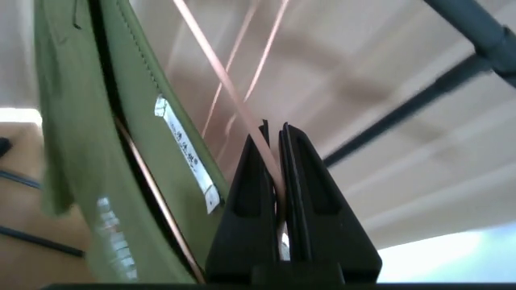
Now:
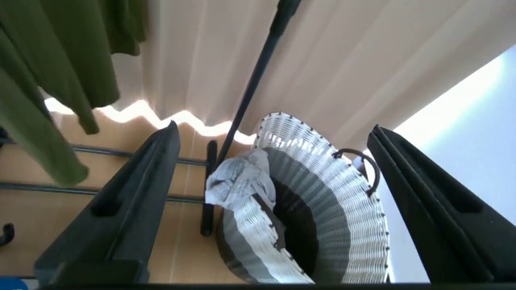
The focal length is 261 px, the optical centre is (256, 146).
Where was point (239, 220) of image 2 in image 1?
out of view
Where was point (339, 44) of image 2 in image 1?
[339, 174]
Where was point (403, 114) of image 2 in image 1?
[383, 240]
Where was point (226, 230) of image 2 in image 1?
out of view
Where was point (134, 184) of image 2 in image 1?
on the gripper
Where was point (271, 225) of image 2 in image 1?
out of view
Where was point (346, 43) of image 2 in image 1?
[345, 175]
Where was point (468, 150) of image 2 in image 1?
out of view
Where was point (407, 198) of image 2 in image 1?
on the gripper
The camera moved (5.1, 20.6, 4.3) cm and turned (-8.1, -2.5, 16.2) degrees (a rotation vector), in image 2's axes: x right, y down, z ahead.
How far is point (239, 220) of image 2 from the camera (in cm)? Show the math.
In image 1: out of view, so can't triangulate
Depth ~ 66.1 cm
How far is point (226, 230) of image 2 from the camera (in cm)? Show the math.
In image 1: out of view, so can't triangulate
Depth ~ 79.5 cm
